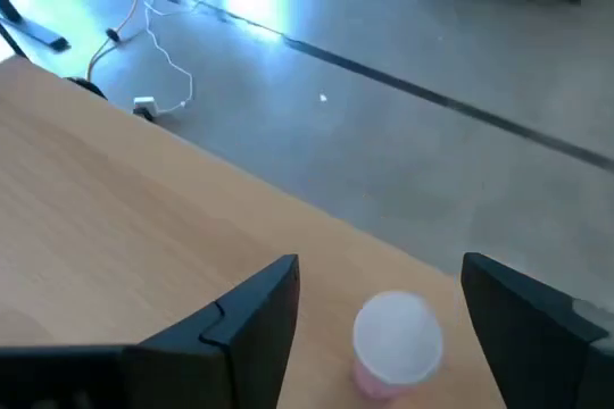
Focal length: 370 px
What horizontal-and-vertical displacement aligns the gripper with the pink bottle?
=> right by 0.2 centimetres / down by 1.7 centimetres
Is the shelf board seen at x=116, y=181 less than 30 centimetres from where the fingers end?
=> yep
What's the distance to the pink bottle from the camera position?
=> about 10.5 centimetres
